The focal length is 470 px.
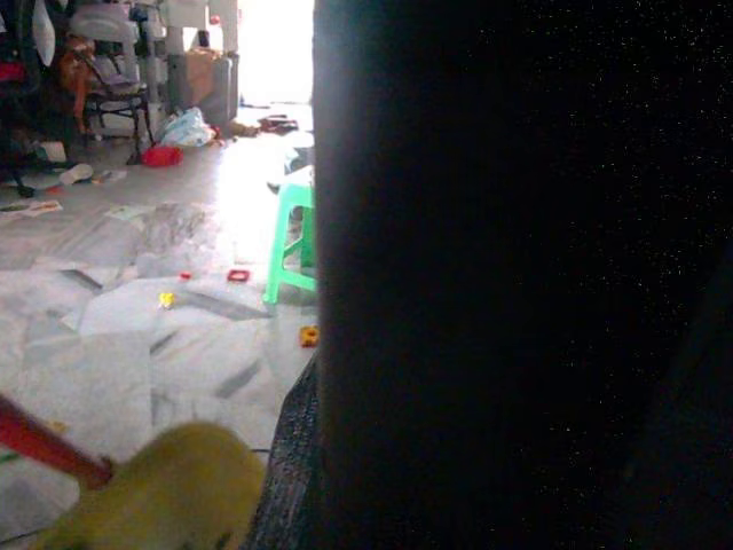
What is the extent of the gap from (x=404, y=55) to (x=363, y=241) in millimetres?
21

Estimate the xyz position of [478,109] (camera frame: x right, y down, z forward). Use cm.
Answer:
(1.3, -1.8, 5.3)

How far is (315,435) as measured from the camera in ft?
0.213

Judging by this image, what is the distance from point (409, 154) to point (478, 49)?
1.3 cm

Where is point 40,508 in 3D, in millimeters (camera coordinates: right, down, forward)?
(-610, 450, 882)

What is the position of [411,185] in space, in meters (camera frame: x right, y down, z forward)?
(0.005, -0.010, 0.055)

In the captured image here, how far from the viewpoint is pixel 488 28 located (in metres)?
0.050

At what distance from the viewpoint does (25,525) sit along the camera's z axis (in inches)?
33.75

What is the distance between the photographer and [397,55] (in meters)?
0.051

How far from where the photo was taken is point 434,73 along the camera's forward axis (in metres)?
0.051

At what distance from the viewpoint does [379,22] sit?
5.0 centimetres

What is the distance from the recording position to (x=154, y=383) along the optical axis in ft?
3.804

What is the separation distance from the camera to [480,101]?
0.172ft

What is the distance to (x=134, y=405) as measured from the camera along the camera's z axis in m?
1.094

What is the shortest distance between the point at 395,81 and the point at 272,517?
0.056 m
